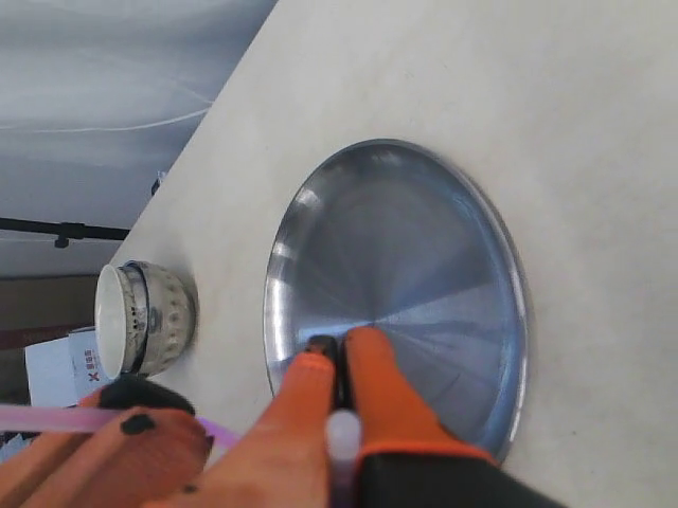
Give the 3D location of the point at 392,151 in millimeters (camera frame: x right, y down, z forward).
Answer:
(38, -55, 358)

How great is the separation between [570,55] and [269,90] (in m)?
0.310

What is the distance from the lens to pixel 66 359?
55.79 inches

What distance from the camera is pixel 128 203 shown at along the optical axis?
123.8 cm

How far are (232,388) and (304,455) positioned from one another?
0.501 m

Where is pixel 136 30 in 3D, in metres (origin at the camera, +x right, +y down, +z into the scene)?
(-0.225, -0.227, 0.591)

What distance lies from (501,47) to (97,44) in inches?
18.92

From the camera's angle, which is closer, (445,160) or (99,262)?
(445,160)

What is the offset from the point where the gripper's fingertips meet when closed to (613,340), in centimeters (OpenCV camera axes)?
(13.1, 1.8, 13.2)

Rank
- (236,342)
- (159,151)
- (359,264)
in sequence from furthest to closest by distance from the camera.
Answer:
(159,151), (236,342), (359,264)

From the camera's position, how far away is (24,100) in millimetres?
653

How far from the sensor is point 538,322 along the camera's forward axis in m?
0.283

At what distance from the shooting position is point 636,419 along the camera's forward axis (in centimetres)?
24.3

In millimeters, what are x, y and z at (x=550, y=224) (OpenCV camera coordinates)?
(114, -4, 281)

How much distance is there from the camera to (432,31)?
35.4cm

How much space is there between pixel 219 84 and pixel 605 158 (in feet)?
1.825

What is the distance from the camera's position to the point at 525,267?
0.954ft

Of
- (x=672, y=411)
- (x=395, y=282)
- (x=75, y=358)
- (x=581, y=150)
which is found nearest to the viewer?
(x=672, y=411)

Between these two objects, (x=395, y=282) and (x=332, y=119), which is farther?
(x=332, y=119)

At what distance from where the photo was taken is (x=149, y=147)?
805mm

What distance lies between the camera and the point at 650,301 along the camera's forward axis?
9.48 inches

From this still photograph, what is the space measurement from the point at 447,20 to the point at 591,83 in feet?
0.374

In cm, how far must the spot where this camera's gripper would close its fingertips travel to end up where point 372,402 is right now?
3.5

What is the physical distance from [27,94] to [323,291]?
482mm

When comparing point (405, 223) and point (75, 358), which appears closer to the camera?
point (405, 223)

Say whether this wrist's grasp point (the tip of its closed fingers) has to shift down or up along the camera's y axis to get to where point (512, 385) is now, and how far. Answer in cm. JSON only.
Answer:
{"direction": "down", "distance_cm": 4.9}

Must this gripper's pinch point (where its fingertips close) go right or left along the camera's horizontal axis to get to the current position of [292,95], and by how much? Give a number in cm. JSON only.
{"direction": "left", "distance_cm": 4.2}
